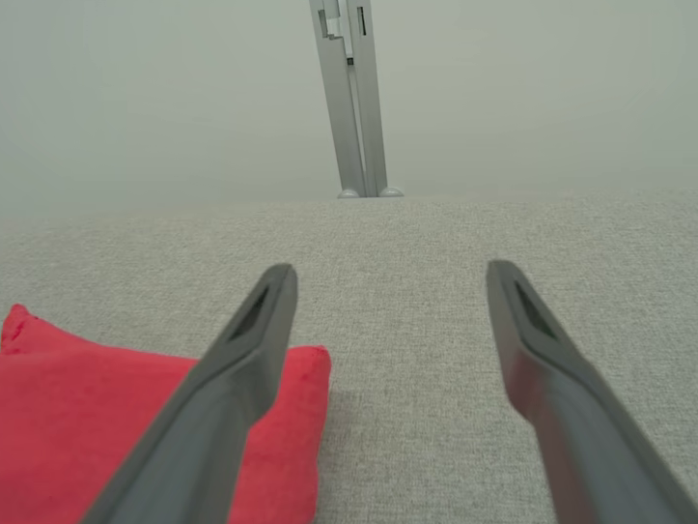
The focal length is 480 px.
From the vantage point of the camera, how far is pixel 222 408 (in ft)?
0.246

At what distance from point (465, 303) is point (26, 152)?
0.877m

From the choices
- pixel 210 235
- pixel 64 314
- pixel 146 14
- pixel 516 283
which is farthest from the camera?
pixel 146 14

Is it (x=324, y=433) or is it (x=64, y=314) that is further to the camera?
(x=64, y=314)

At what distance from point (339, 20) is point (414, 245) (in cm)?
42.3

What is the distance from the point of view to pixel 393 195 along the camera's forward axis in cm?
75.3

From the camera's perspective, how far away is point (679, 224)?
1.094 feet

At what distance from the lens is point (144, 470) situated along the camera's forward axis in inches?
2.51

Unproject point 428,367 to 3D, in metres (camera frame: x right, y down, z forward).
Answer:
(0.041, 0.054, 0.247)

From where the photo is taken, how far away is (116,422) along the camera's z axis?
0.196 meters

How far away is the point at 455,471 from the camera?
7.91 inches

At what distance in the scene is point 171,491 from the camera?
2.47 inches

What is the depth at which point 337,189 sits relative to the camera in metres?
0.764

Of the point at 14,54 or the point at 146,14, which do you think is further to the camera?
the point at 14,54

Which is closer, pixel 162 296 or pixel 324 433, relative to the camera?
pixel 324 433

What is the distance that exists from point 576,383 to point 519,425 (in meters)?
0.154

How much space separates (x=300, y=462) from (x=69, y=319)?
223mm

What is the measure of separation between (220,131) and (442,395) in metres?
0.634

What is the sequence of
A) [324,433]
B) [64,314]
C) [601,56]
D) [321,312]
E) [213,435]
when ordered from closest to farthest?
[213,435]
[324,433]
[321,312]
[64,314]
[601,56]

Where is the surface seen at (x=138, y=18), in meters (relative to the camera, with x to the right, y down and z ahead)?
(-0.302, -0.349, 0.677)

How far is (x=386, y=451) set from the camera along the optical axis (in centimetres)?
21.2

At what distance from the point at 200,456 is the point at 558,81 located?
67.7 centimetres

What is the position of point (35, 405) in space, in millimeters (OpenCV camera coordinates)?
(-134, 61, 211)
